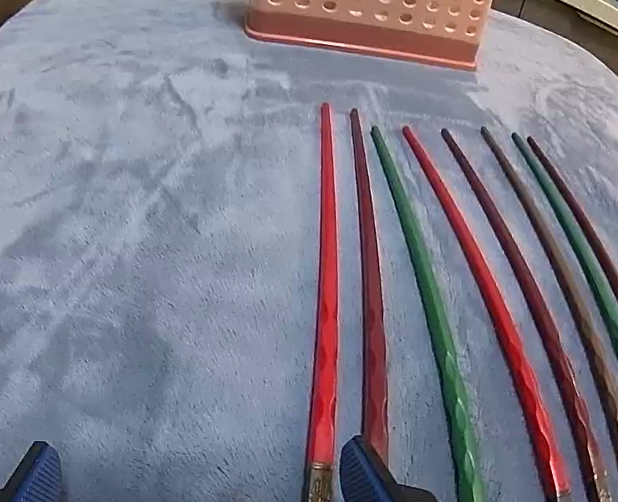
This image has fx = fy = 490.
Work out how far pixel [557, 74] is from the camera's viewpoint. [centimetres] A rough figure will do.
=> The scene depth at pixel [557, 74] is 42 centimeters.
Pixel [291, 213] vs pixel [477, 65], which is nearer the lens?
=> In the comparison between pixel [291, 213] and pixel [477, 65], the closer to the camera is pixel [291, 213].
At what distance from the camera does pixel [188, 452] appear? [centimetres] A rough figure will do.
=> The distance between the camera and pixel [188, 452] comes out to 13 centimeters.
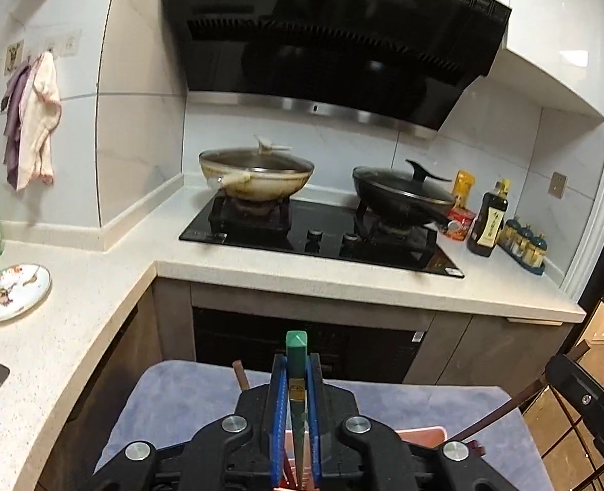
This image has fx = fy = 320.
Work out how far pixel [380, 26] is from the camera's viewpoint. [centimetres] A rough figure will do.
=> The scene depth at pixel [380, 26] is 66 centimeters.
Pixel [238, 73] vs pixel [244, 436], which is nearer the lens?
=> In the comparison between pixel [238, 73] and pixel [244, 436], the closer to the camera is pixel [244, 436].
At what distance from the camera does pixel [90, 385] appear? [centimetres] A rough figure will do.
=> The distance between the camera and pixel [90, 385] comes out to 36 centimeters.
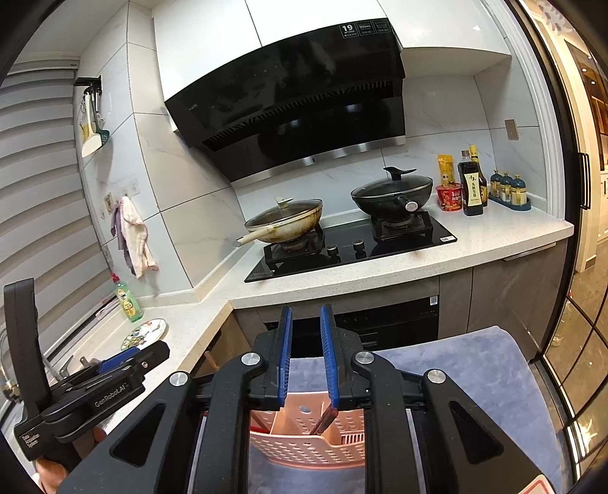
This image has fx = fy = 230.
Work out how far pixel [246, 76] is from the camera's viewpoint. [centimetres] A rough figure will do.
=> The scene depth at pixel [246, 76] is 63 centimeters.
Pixel [476, 306] vs pixel [498, 244], which is nearer the lens?
=> In the comparison between pixel [476, 306] and pixel [498, 244], the closer to the camera is pixel [498, 244].
At what distance from the camera does pixel [232, 248] appear? [centimetres] A rough figure will do.
=> The distance between the camera and pixel [232, 248] comes out to 110 centimeters.
